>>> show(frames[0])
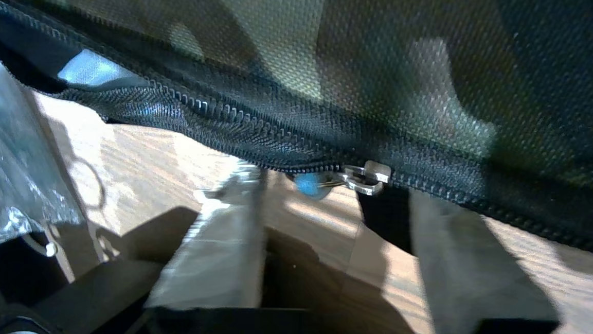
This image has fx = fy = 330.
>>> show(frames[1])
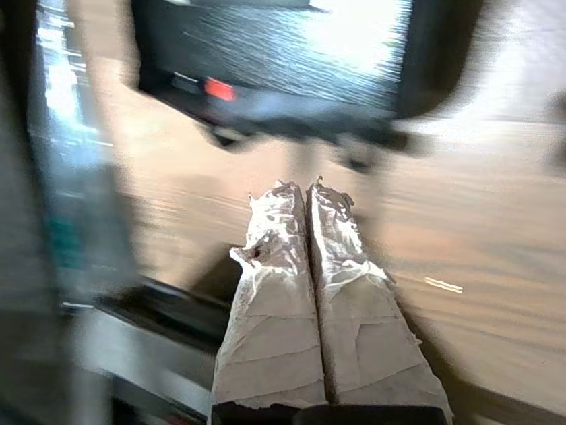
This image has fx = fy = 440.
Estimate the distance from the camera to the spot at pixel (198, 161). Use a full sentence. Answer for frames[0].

The spot at pixel (198, 161) lies at roughly 0.351 metres from the camera.

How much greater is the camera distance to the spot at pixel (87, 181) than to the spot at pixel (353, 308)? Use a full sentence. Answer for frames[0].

The additional distance from the camera to the spot at pixel (87, 181), beyond the spot at pixel (353, 308), is 0.132 metres.

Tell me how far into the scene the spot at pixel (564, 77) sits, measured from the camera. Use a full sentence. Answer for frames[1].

The range from the camera to the spot at pixel (564, 77) is 0.421 metres.

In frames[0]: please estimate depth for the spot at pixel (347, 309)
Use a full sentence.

The spot at pixel (347, 309) is at a depth of 0.355 metres.

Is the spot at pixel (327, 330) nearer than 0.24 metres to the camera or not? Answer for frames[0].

No

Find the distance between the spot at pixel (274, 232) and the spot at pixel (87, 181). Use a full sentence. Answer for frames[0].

The distance of the spot at pixel (274, 232) from the spot at pixel (87, 181) is about 0.311 metres.

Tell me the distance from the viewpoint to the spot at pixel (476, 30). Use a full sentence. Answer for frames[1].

Looking through the camera, the spot at pixel (476, 30) is about 0.443 metres away.

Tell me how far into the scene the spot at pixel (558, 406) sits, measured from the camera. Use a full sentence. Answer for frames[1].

The camera's distance to the spot at pixel (558, 406) comes out to 0.516 metres.

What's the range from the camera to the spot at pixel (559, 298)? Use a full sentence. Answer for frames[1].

Along the camera's viewing axis, the spot at pixel (559, 298) is 0.479 metres out.

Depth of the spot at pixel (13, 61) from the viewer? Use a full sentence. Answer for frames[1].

The z-distance from the camera to the spot at pixel (13, 61) is 0.702 metres.

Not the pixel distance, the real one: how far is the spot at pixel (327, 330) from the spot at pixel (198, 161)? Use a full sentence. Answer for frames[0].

The estimated distance from the spot at pixel (198, 161) to the spot at pixel (327, 330) is 0.245 metres.

